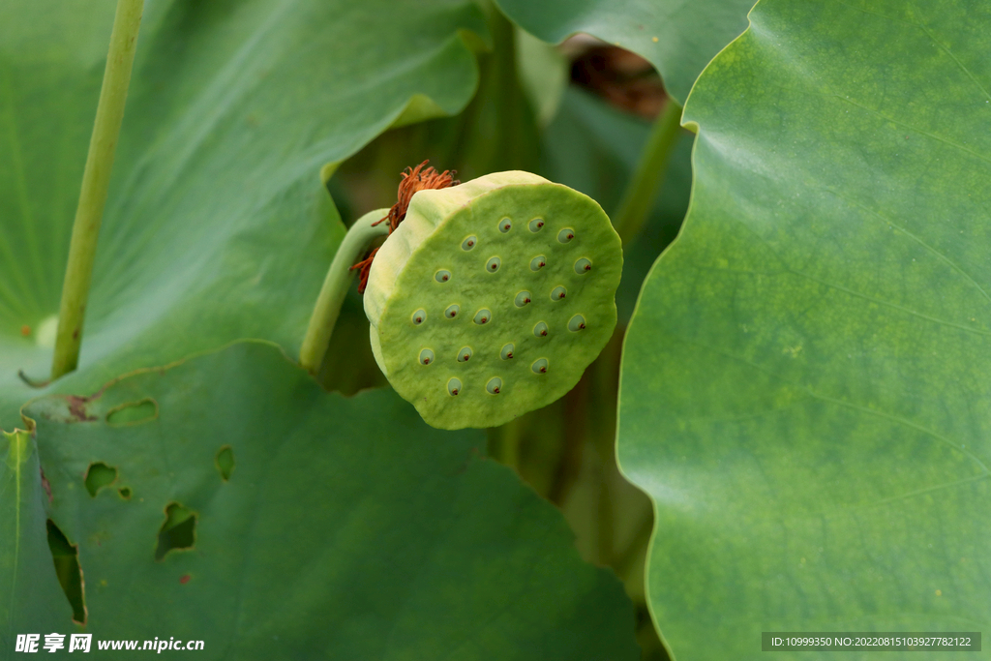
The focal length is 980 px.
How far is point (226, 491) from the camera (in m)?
0.385
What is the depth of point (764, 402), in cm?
32.7
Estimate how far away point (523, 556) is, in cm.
39.9
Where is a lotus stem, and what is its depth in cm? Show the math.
Position in the image: (339, 286)
Opposite edges: (303, 366), (376, 209)
Apparent size = √((376 - 303)² + (366 - 209)²) = 173 px
Actual size ≈ 6.5 cm
Depth = focal length × actual size / apparent size = 980 × 6.5 / 173 = 36.8 cm
